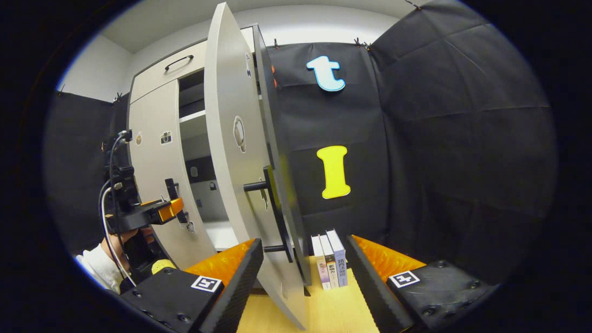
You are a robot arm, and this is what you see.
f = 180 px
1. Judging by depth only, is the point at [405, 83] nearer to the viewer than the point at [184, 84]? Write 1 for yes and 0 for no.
0
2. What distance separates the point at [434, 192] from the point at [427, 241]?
0.308 meters
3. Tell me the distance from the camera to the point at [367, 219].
0.941 meters
